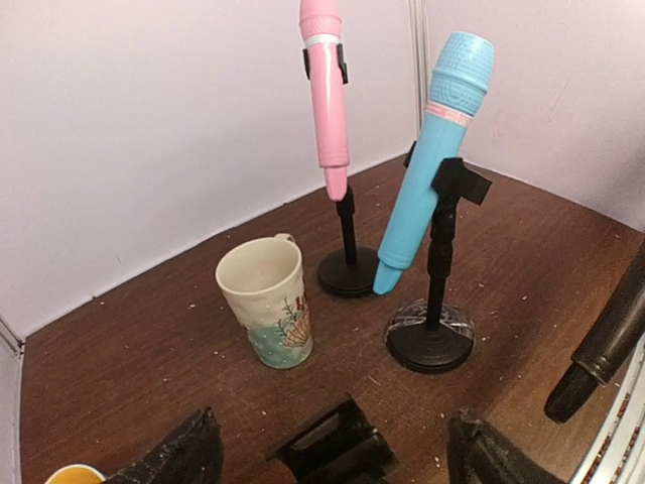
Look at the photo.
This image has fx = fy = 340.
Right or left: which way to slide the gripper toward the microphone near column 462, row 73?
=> right
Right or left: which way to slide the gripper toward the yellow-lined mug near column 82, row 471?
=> left
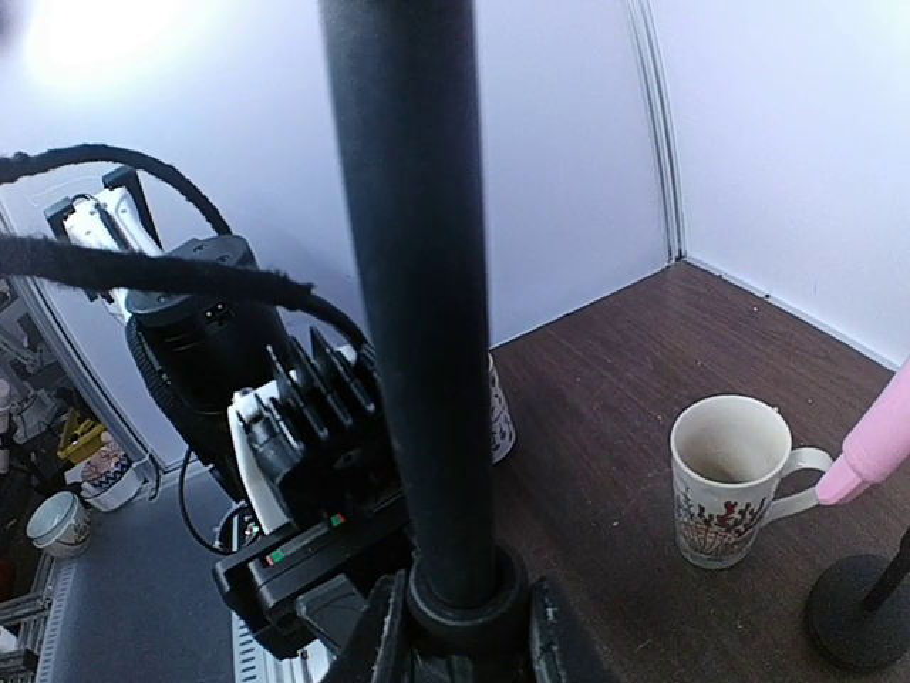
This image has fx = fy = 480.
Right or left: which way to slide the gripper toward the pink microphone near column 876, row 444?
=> right
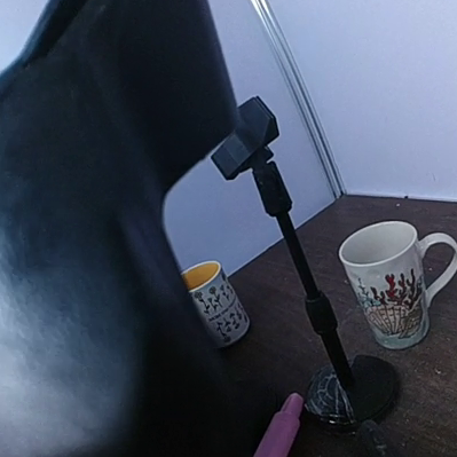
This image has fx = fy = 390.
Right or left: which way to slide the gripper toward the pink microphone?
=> right
